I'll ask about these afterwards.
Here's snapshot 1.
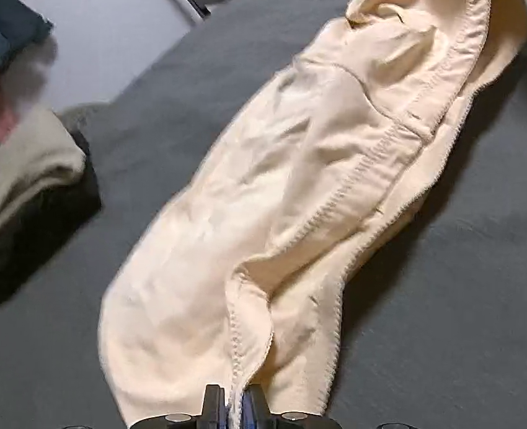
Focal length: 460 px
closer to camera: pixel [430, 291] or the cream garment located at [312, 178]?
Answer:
pixel [430, 291]
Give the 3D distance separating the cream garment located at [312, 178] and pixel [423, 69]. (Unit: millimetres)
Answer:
88 mm
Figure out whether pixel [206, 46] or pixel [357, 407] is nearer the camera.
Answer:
pixel [357, 407]
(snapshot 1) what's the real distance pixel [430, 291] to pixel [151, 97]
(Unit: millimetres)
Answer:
431 mm
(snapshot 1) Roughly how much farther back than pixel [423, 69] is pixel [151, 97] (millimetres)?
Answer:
290 mm
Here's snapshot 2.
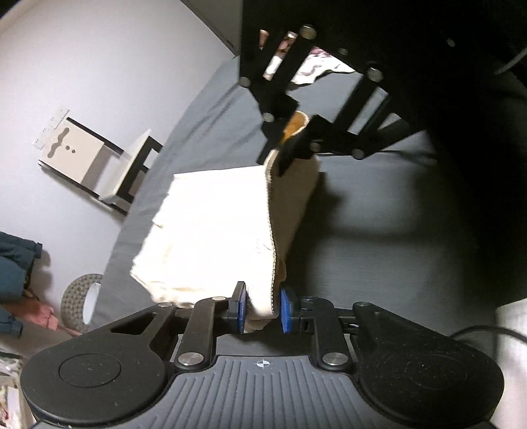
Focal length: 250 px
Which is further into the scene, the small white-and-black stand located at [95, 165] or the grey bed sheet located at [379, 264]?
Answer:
the small white-and-black stand
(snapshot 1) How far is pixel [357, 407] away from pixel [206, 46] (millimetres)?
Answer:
479 mm
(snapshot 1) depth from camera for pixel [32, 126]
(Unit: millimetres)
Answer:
470 mm
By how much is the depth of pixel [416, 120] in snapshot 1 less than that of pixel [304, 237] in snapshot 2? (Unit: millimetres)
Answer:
54 mm
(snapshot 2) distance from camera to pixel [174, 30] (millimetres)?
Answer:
1557 mm
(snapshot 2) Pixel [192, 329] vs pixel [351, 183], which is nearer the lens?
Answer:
pixel [192, 329]
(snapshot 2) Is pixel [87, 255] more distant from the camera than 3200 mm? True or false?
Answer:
false
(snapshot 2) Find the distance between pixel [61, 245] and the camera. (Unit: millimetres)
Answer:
1168 mm
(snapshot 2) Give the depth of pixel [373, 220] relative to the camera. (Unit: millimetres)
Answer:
216 mm
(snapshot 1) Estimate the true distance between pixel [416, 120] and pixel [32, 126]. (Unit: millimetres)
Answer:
429 mm
